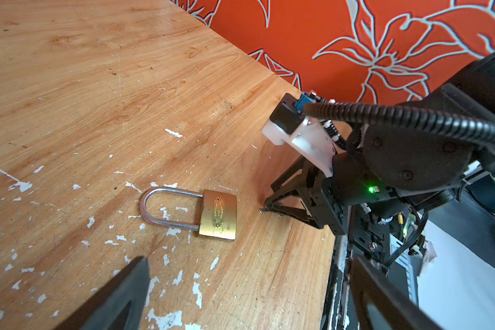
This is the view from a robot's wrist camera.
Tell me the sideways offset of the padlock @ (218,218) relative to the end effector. 1.3 in to the left
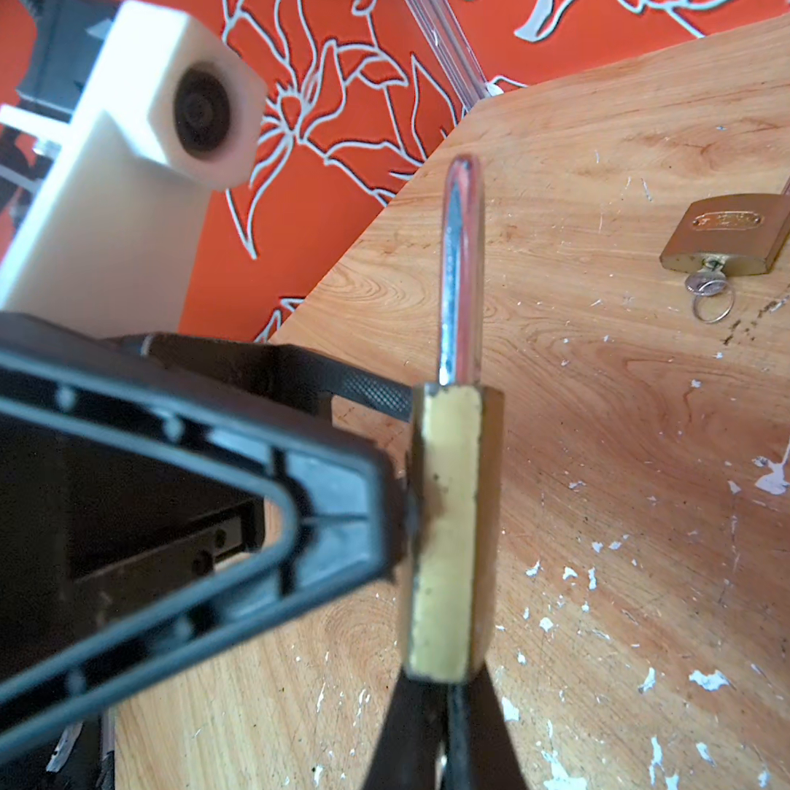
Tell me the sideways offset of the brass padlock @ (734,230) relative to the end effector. 6.4 in to the right
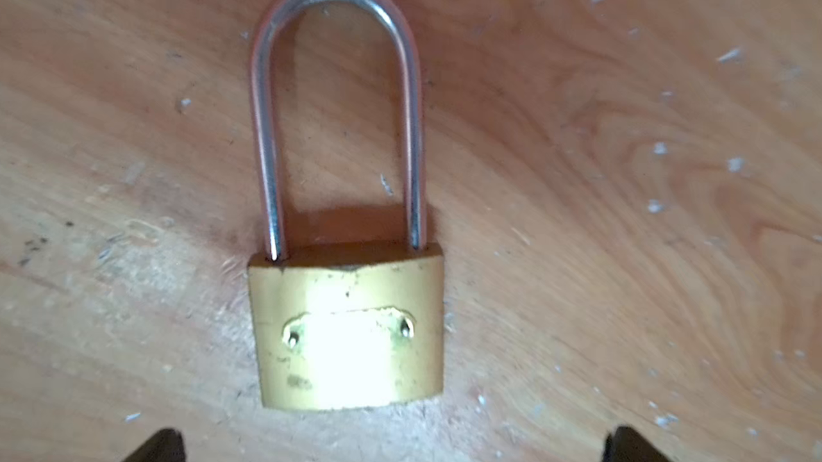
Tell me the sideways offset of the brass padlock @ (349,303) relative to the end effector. 0.4 in to the left
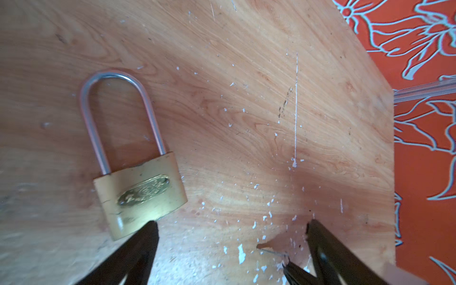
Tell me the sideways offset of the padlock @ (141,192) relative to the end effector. 2.7 in to the left
